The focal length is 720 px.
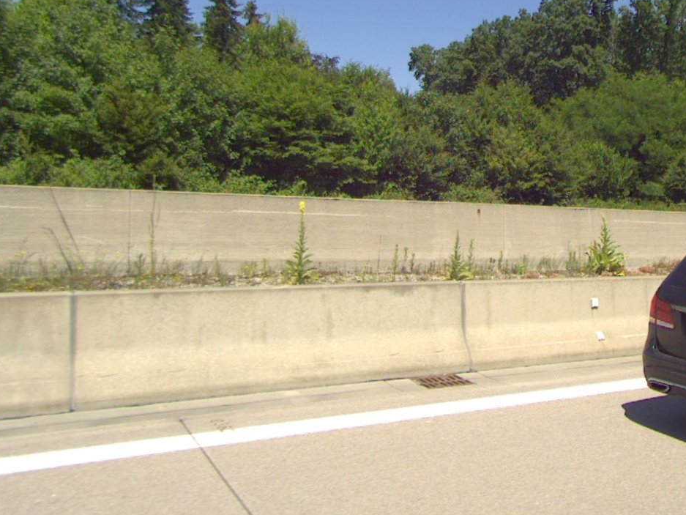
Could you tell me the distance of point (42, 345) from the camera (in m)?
5.81

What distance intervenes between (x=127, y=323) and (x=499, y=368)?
373 cm

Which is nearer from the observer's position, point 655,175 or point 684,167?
point 684,167

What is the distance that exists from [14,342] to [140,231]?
1.84m

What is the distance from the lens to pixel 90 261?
7.98 m

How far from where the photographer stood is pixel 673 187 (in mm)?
44345

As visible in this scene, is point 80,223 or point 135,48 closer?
point 80,223

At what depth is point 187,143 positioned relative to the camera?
30.8 m

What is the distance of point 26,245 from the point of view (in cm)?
784

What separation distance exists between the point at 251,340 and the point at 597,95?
59981 mm

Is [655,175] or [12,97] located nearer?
[12,97]

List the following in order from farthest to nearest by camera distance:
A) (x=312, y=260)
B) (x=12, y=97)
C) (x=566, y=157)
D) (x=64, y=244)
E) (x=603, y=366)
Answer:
(x=566, y=157), (x=12, y=97), (x=312, y=260), (x=64, y=244), (x=603, y=366)

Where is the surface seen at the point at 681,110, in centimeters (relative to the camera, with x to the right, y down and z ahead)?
(2371, -982, 4748)

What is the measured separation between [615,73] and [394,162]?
93.2ft

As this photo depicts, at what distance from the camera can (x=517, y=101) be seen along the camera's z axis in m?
38.2

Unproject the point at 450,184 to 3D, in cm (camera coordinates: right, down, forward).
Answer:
(520, -340, 3430)

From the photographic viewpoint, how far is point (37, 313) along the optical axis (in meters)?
5.78

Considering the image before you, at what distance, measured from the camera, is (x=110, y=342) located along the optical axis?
5936 mm

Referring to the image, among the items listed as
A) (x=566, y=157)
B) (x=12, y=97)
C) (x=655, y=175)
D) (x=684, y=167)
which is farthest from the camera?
(x=655, y=175)

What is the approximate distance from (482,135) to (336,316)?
3178 centimetres

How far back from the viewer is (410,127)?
34016 millimetres

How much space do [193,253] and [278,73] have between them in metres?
25.7

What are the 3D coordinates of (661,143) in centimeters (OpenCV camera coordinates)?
(2261, -777, 4851)
